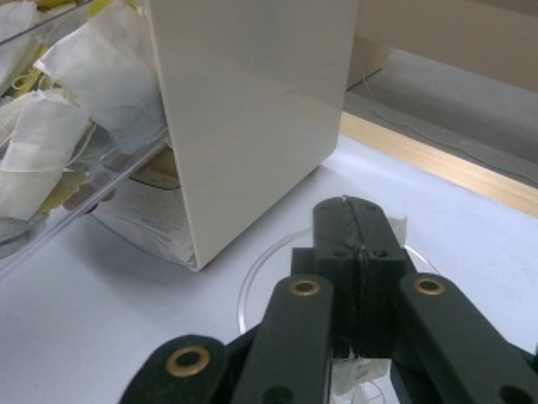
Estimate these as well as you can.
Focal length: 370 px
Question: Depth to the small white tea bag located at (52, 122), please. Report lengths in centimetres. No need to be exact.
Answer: approx. 11 cm

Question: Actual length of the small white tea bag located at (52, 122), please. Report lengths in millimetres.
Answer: approx. 41 mm

